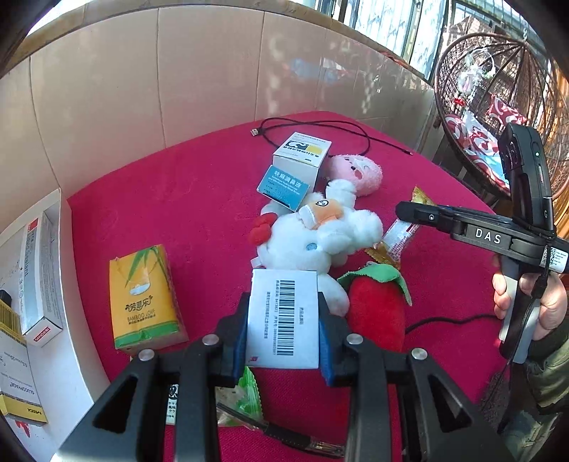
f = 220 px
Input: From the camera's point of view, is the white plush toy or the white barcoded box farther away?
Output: white plush toy
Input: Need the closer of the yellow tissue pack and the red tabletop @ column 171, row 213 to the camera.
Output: yellow tissue pack
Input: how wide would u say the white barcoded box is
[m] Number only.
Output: 0.033
